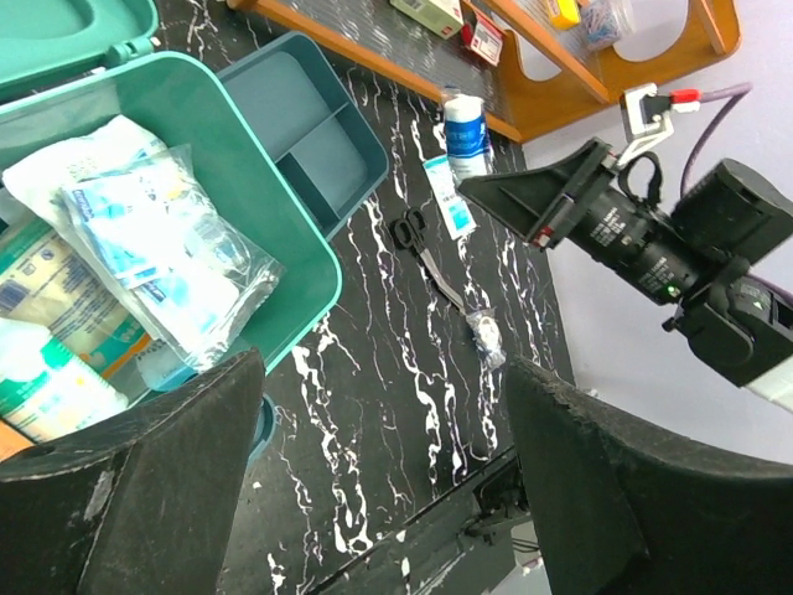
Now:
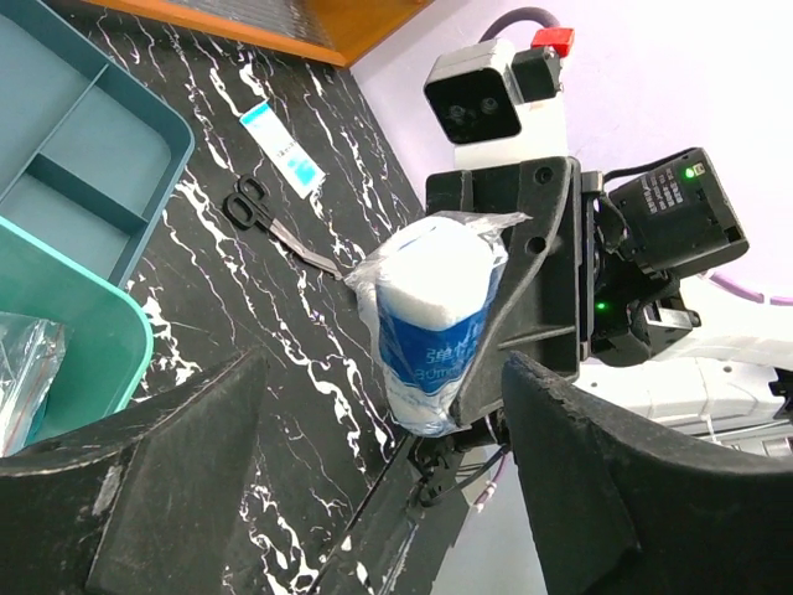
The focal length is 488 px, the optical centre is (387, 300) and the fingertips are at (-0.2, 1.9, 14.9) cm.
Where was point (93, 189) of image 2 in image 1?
[313, 185]
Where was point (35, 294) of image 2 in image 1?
[273, 239]
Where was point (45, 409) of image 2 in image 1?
[255, 316]
